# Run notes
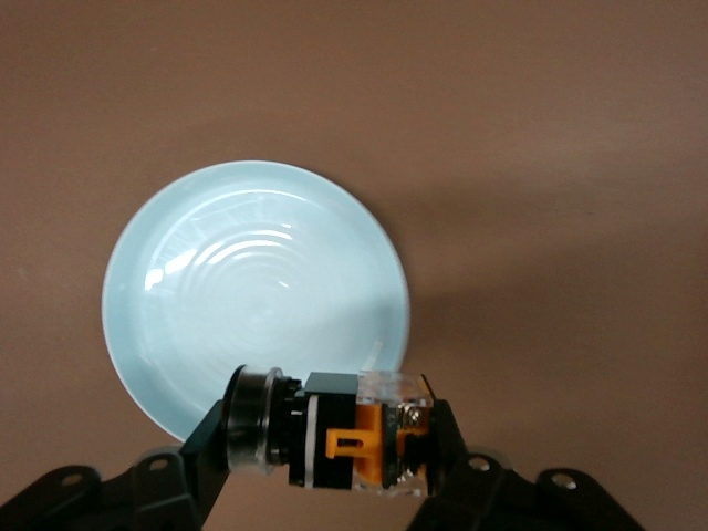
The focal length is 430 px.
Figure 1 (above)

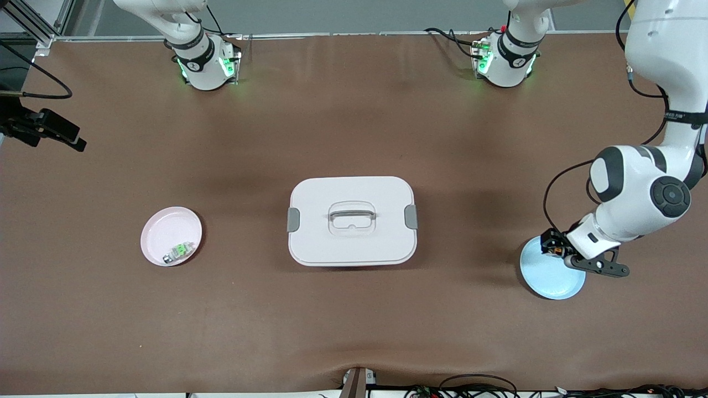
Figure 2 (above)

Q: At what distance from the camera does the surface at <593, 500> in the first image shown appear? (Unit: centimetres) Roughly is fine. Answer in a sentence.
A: The camera is 10 centimeters from the surface at <593, 500> in the first image shown.
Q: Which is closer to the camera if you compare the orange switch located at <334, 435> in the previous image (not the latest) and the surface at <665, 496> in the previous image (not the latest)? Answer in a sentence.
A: The orange switch located at <334, 435> in the previous image (not the latest) is nearer the lens.
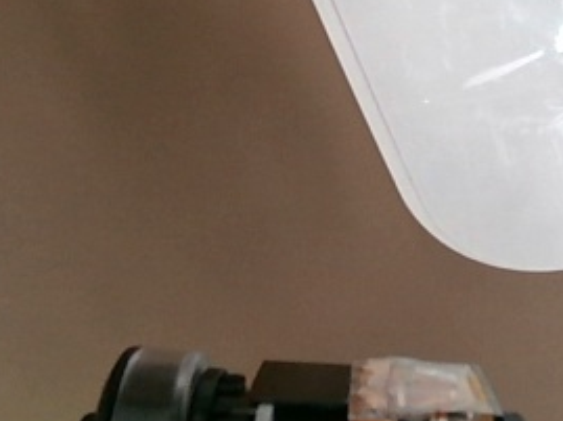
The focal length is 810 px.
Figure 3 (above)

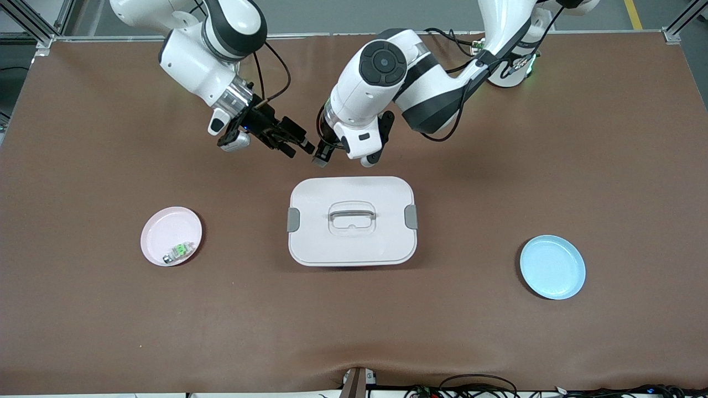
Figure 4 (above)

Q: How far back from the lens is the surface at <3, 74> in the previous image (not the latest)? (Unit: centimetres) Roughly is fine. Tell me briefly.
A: Maybe 46 centimeters.
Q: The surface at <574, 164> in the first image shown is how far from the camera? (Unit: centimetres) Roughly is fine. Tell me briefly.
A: 28 centimeters.
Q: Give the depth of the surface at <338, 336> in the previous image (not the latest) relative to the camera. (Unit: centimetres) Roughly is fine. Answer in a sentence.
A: The camera is 54 centimeters from the surface at <338, 336> in the previous image (not the latest).
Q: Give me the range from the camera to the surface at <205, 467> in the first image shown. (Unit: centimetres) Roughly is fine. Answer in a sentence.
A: I'd estimate 12 centimeters.
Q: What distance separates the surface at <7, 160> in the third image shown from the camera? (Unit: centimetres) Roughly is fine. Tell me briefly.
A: Depth: 49 centimeters.
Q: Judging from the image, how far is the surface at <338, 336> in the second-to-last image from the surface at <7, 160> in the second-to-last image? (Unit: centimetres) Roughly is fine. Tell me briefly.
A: Around 23 centimeters, point to point.
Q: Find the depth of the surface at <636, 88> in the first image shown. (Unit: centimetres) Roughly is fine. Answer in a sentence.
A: I'd estimate 27 centimeters.
